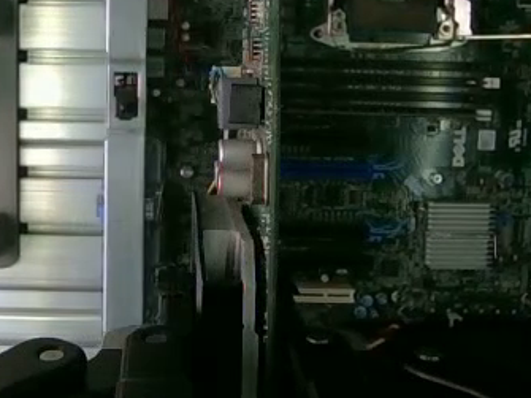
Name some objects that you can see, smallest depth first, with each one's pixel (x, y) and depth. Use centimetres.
silver heat sink: [458, 235]; 40.8 cm
blue plastic part: [379, 229]; 40.9 cm
blue plastic part: [290, 168]; 41.0 cm

